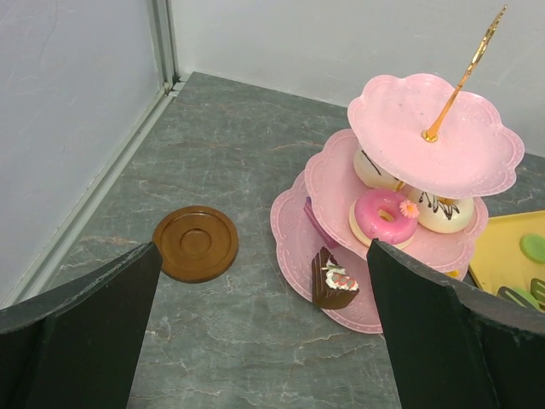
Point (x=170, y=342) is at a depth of 40.4 cm.
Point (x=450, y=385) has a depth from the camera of 8.5 cm.
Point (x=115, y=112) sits 58.4 cm from the camera.
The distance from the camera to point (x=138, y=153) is 56.5 cm.
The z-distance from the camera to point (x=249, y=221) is 51.1 cm.
